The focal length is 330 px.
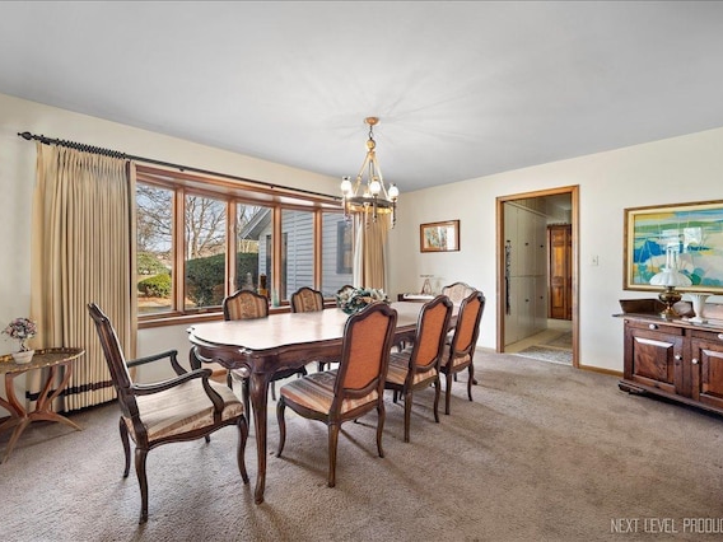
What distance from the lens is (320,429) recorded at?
251cm

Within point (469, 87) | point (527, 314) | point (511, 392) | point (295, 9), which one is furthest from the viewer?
point (527, 314)

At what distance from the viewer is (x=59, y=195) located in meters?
2.59

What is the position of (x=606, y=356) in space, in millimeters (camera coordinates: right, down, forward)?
(2849, 999, 3893)

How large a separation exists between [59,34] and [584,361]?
552 cm

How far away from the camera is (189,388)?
2.08 metres

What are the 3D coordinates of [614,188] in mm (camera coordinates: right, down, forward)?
(2882, -940, 3821)

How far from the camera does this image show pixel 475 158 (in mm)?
4052

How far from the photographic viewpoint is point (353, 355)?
1.86 meters

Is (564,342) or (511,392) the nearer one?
(511,392)

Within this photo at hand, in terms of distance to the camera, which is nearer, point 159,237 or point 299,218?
point 159,237

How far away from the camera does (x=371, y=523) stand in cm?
159

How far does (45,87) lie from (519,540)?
4.10 metres

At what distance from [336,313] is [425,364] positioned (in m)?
1.10

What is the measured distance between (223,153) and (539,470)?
13.3 feet

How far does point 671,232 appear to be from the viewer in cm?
345

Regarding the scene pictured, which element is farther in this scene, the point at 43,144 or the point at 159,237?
the point at 159,237

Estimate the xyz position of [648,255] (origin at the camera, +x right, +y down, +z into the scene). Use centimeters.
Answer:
(306, -17, 358)

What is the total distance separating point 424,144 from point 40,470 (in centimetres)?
404

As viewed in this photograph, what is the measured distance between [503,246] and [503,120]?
2.17 meters

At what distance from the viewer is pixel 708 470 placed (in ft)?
6.74

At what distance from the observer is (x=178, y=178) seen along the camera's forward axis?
3399 millimetres

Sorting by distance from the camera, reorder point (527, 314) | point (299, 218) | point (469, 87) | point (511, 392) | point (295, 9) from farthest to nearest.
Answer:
point (527, 314) > point (299, 218) > point (511, 392) > point (469, 87) > point (295, 9)
